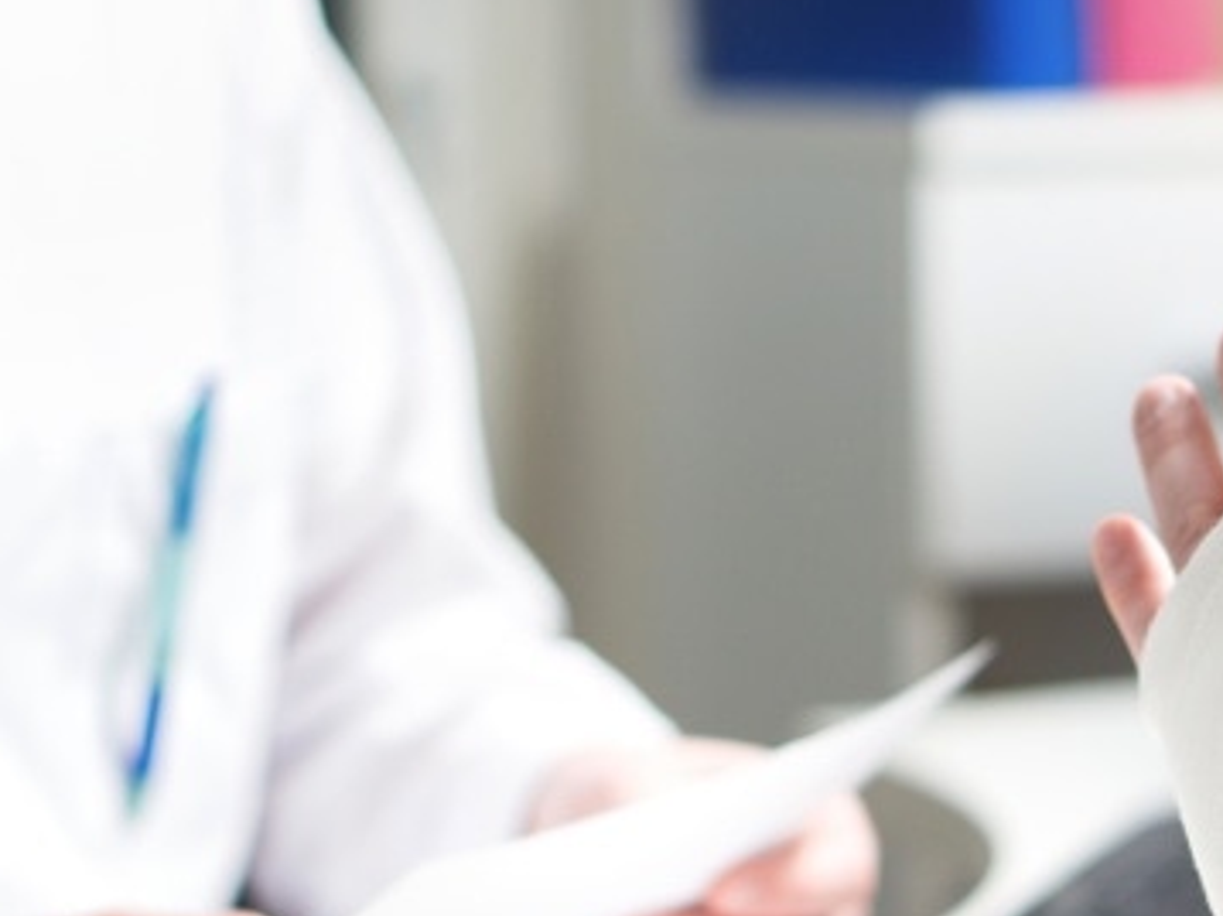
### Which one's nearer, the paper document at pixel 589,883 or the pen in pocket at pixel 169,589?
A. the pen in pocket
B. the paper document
B

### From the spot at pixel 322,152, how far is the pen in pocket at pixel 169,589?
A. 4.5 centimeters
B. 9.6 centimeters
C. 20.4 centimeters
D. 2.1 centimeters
C

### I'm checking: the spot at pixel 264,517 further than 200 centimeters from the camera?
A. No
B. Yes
A

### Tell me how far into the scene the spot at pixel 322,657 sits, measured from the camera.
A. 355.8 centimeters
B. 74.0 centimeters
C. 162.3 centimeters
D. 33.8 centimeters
C

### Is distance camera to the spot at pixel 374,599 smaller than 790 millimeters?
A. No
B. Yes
A

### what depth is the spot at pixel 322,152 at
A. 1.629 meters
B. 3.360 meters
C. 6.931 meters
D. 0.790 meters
A

